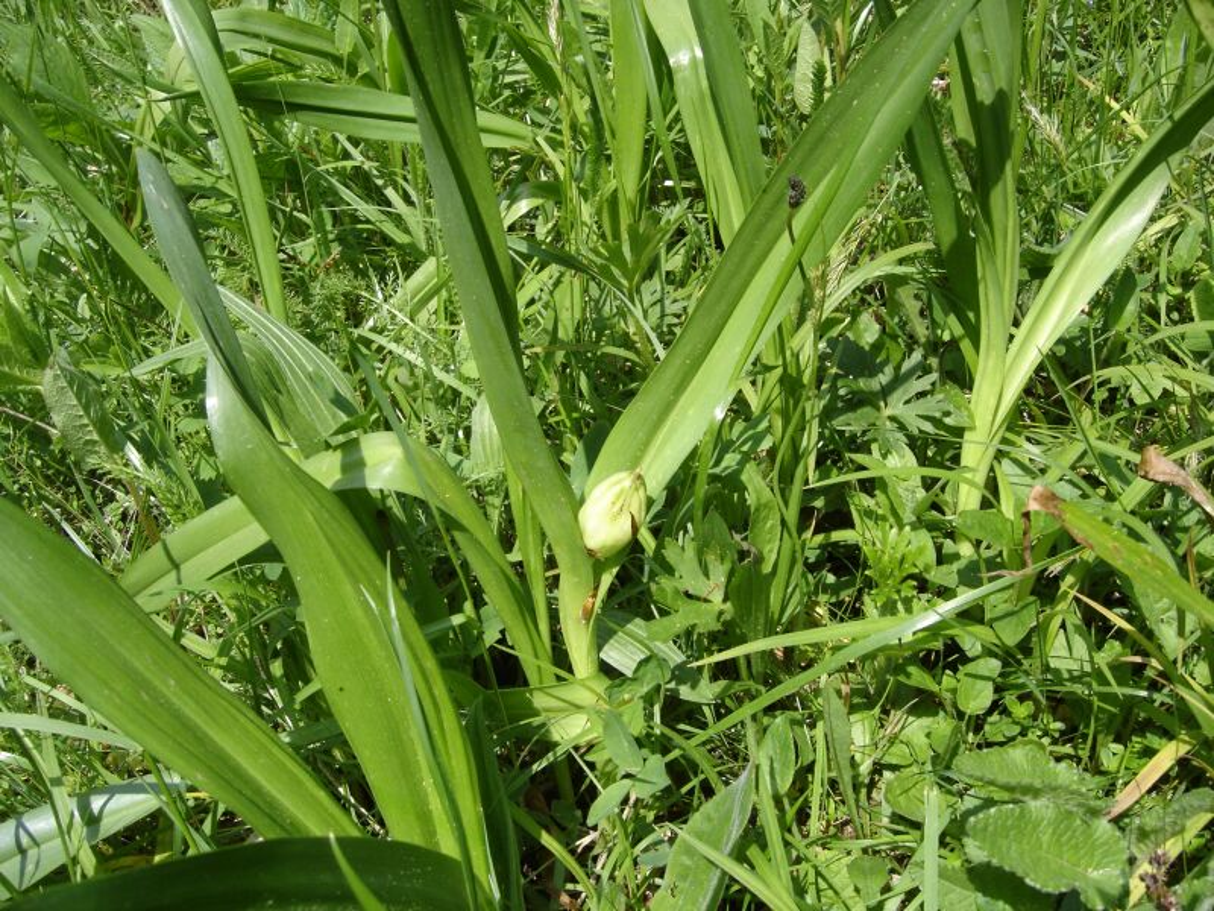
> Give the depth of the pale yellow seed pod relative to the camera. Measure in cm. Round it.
~60 cm
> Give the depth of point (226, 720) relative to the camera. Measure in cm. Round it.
~51 cm
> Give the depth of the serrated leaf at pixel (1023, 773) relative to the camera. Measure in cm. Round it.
~58 cm
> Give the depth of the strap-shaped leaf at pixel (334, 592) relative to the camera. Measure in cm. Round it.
~53 cm
